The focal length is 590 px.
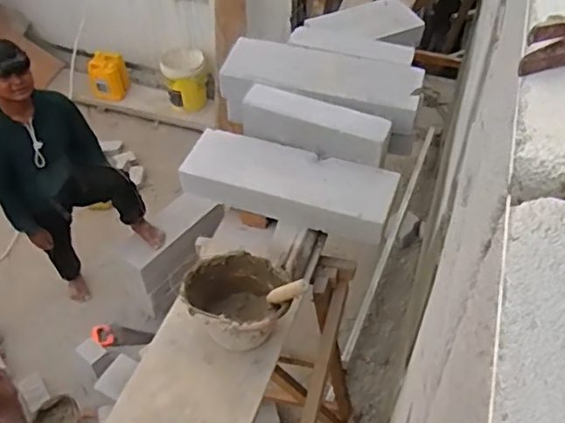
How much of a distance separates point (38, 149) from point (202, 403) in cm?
164.5

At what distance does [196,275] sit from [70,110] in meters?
1.409

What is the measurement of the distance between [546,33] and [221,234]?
1595mm

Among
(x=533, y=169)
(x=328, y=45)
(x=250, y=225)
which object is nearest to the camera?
(x=533, y=169)

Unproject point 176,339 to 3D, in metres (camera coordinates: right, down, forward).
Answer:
(-0.272, 0.328, 1.513)

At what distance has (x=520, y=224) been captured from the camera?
21.5 cm

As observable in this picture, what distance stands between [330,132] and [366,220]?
11.56 inches

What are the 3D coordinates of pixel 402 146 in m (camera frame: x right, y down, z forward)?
(0.376, -0.204, 1.848)

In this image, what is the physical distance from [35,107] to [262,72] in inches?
44.55

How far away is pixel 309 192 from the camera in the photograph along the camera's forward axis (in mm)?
1697

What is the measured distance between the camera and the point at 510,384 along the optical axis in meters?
0.171

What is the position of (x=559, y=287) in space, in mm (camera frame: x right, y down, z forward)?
(91, 25, 195)

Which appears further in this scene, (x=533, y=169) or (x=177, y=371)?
(x=177, y=371)

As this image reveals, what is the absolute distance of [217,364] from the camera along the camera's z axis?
1.496 m

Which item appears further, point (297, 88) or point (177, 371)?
point (297, 88)

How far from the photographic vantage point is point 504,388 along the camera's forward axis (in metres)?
0.170

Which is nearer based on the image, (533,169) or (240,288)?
(533,169)

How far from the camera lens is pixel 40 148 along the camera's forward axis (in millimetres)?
2592

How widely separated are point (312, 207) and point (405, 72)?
53.7 cm

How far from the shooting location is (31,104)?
2.454m

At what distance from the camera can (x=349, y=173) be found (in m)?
1.707

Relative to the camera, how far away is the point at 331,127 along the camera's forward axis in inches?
68.41

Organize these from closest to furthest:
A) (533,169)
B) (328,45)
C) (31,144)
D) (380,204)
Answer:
(533,169) < (380,204) < (328,45) < (31,144)
